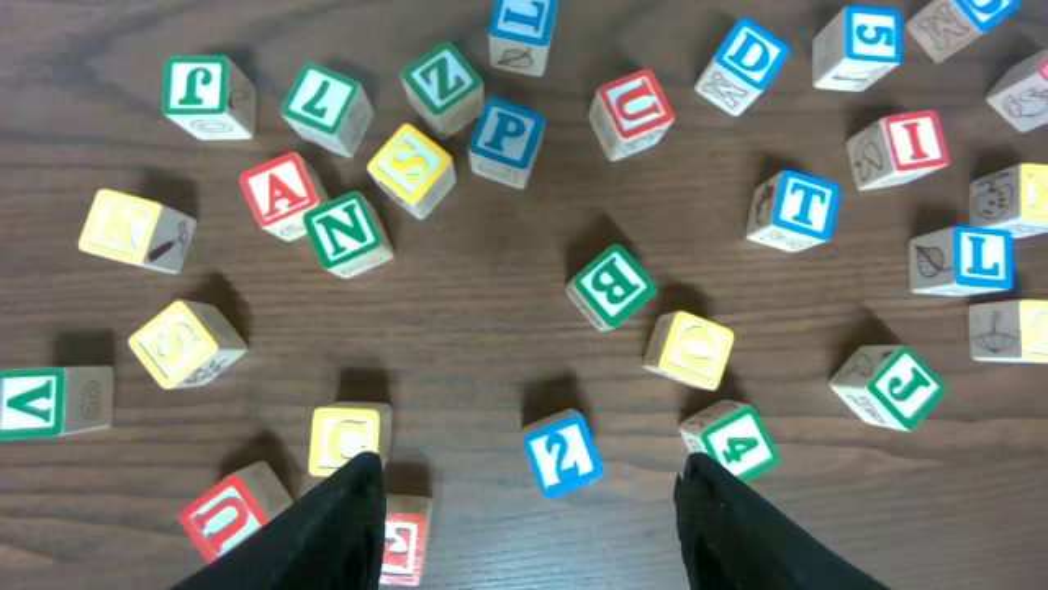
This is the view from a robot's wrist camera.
Estimate the real-world distance between the yellow block at 410,163 and the pale block at 136,231. Measure in millimetres. A rough figure will do.
128 millimeters.

Give your best guess for how wide the pale block at 136,231 is. Measure in millimetres. A rough figure will do.
29 millimeters.

Let's figure out how wide the yellow block at 410,163 is. Measure in millimetres. A rough figure will do.
29 millimeters.

how far away is the yellow block at 410,163 from the camera in this shot
Measure in millimetres. A rough figure will do.
252 millimeters.

